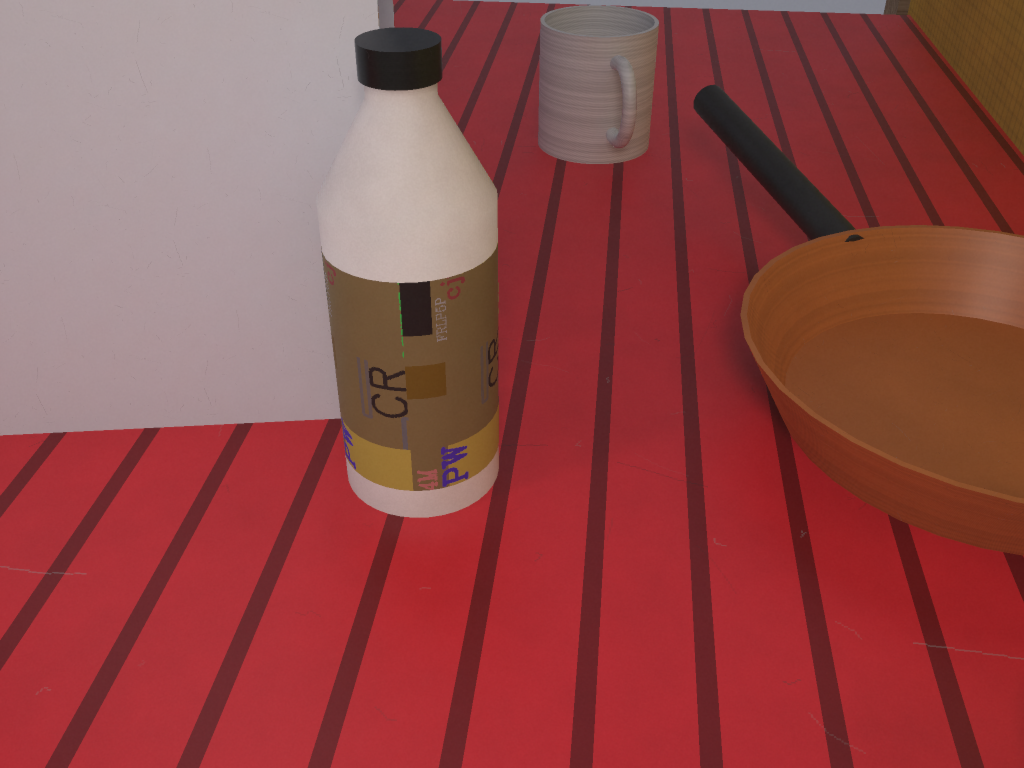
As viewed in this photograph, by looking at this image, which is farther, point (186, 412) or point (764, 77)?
point (764, 77)

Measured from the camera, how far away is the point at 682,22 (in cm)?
106.4

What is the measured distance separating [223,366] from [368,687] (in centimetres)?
17.8

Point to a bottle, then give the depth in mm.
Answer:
(412,288), 363 mm

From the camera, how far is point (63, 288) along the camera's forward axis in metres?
0.432

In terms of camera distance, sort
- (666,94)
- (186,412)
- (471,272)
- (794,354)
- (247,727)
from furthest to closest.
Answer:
(666,94)
(794,354)
(186,412)
(471,272)
(247,727)

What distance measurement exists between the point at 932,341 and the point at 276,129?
0.356m

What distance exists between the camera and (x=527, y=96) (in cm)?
86.9

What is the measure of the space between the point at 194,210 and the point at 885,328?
36.3cm

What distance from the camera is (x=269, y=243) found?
0.429m

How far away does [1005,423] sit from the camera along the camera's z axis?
47.6cm

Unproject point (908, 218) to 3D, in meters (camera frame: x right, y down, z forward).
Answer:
(0.265, -0.111, 0.671)

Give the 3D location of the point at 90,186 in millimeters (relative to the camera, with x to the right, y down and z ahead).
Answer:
(-171, -80, 407)

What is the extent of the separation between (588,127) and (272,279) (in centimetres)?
36.1

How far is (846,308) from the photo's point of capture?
0.552 metres

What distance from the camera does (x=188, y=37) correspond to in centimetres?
37.8

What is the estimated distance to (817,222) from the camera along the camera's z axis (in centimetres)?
56.6

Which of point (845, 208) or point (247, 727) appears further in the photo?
point (845, 208)
